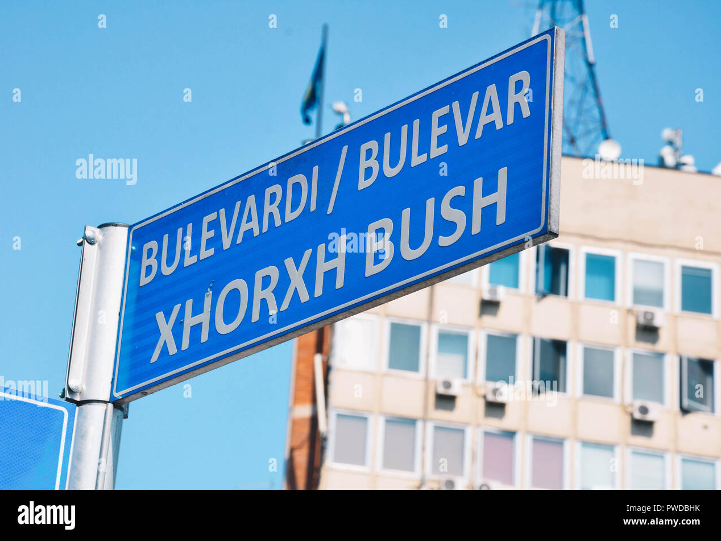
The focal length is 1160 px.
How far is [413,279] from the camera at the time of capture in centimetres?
317

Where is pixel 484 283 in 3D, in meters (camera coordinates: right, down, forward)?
(2.67, 0.27, 24.99)

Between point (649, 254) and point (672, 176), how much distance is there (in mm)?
1902

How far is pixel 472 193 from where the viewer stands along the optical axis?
3.17m

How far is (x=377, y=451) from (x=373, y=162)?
20.2 metres

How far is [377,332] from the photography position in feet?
79.9

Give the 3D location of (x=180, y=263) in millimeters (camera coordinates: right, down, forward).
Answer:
(-581, -22, 3739)

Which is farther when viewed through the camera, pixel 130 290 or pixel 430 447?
pixel 430 447

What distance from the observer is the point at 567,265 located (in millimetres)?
25679

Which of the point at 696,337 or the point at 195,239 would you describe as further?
the point at 696,337

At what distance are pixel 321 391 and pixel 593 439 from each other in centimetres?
585

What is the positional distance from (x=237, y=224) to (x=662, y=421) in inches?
878

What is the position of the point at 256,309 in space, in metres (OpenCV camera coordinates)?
(-0.31, 0.12, 3.50)

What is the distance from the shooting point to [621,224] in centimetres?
2585

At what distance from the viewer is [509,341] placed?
2471cm

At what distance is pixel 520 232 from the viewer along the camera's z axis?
298 centimetres

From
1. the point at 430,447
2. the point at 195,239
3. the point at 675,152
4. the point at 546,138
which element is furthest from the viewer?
the point at 675,152

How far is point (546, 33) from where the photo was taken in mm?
3223

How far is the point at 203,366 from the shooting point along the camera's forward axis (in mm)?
3501

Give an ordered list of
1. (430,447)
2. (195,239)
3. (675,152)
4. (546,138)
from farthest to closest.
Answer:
(675,152) → (430,447) → (195,239) → (546,138)

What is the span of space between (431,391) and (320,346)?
99.6 inches

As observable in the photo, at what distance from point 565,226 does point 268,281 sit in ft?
75.6

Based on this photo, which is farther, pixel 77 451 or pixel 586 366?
pixel 586 366
